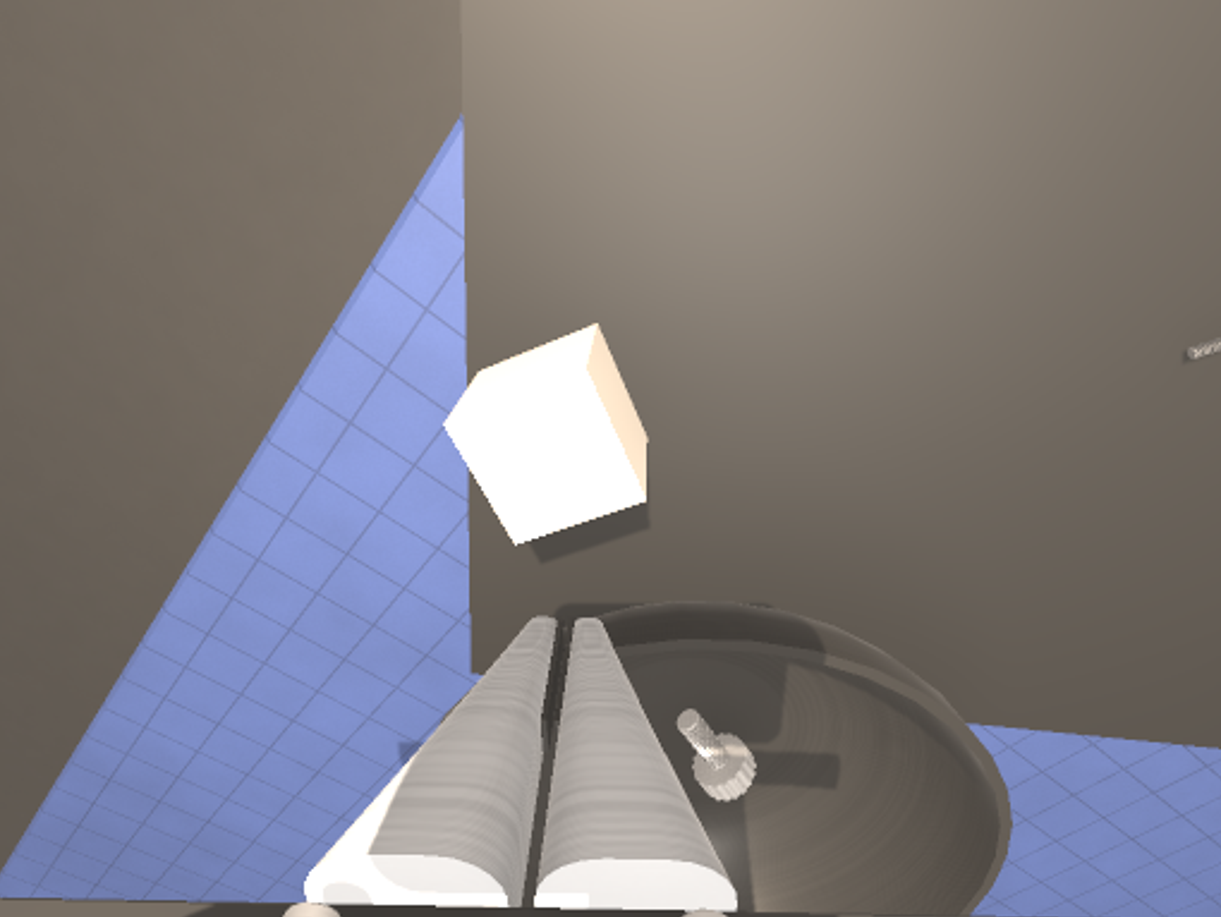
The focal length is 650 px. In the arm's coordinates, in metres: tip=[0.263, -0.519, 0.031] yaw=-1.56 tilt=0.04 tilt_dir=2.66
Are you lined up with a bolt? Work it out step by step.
Bolt: at (719, 757)
Spot straight below the gripper: (588, 496)
Offset right in the picture ≈ 0.039 m
Offset up in the picture ≈ -0.104 m
Picture right, in the arm's axes = (cos(yaw), sin(yaw)) = (cos(-1.56), sin(-1.56)) = (0.011, -1.000)
Picture up, in the arm's axes = (-sin(yaw), cos(yaw)) = (1.000, 0.011)
Move = offset right · picture right + offset up · picture up = 0.039 · (0.011, -1.000) + (-0.104) · (1.000, 0.011) = (-0.104, -0.040) m
New position = tip + move = (0.263, -0.519) + (-0.104, -0.040) = (0.159, -0.559) m
Distance to move = √((-0.104)² + (-0.040)²) = 0.111 m
Lined up (within 0.02 m)? 0.111 ≥ 0.02, so no
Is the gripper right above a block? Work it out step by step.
Block: at (554, 436)
Spot straight below the gripper: (588, 496)
Offset right in the picture ≈ -0.007 m
Offset up in the picture ≈ 0.014 m
Picture right, in the arm's axes = (cos(yaw), sin(yaw)) = (cos(-1.56), sin(-1.56)) = (0.011, -1.000)
Picture up, in the arm's axes = (-sin(yaw), cos(yaw)) = (1.000, 0.011)
Move = offset right · picture right + offset up · picture up = -0.007 · (0.011, -1.000) + 0.014 · (1.000, 0.011) = (0.014, 0.007) m
New position = tip + move = (0.263, -0.519) + (0.014, 0.007) = (0.277, -0.512) m
Distance to move = √(0.014² + 0.007²) = 0.016 m
Lined up (within 0.02 m)? 0.016 < 0.02, so yes
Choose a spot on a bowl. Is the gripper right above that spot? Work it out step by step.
Bowl: at (824, 760)
Spot straight below the gripper: (588, 496)
Offset right in the picture ≈ 0.077 m
Offset up in the picture ≈ -0.117 m
Picture right, in the arm's axes = (cos(yaw), sin(yaw)) = (cos(-1.56), sin(-1.56)) = (0.011, -1.000)
Picture up, in the arm's axes = (-sin(yaw), cos(yaw)) = (1.000, 0.011)
Move = offset right · picture right + offset up · picture up = 0.077 · (0.011, -1.000) + (-0.117) · (1.000, 0.011) = (-0.116, -0.078) m
New position = tip + move = (0.263, -0.519) + (-0.116, -0.078) = (0.147, -0.597) m
Distance to move = √((-0.116)² + (-0.078)²) = 0.140 m
Lined up (within 0.02 m)? 0.140 ≥ 0.02, so no
